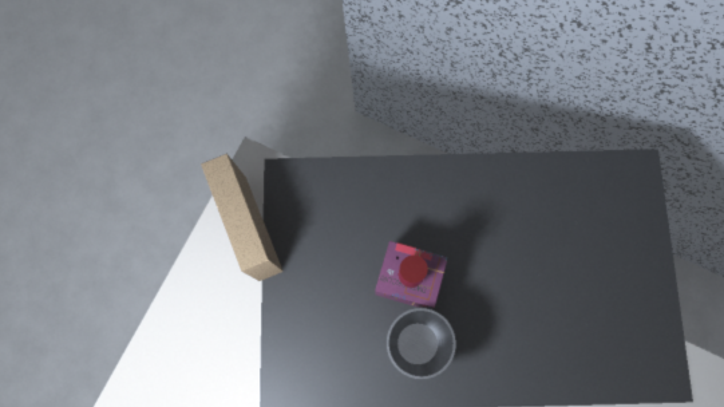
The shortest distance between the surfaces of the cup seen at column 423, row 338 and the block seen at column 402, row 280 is 7 millimetres.
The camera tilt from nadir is 14°.
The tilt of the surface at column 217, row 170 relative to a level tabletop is 0°.
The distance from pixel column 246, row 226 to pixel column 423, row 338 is 292 millimetres.
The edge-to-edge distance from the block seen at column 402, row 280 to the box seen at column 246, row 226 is 140 millimetres.
